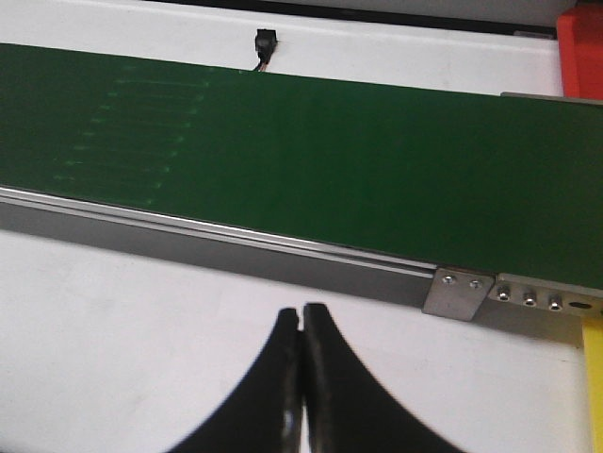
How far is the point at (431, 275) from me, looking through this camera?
28.0 centimeters.
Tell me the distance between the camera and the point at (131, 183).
32.2 centimeters.
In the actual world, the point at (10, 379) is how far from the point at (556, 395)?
36.5 centimeters.
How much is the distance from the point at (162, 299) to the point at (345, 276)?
13.9 centimeters.
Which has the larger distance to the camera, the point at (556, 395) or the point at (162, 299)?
The point at (162, 299).
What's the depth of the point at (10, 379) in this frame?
32.5 centimeters.
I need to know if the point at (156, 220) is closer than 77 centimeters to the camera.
Yes.
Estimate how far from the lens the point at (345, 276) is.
34.6 centimeters.
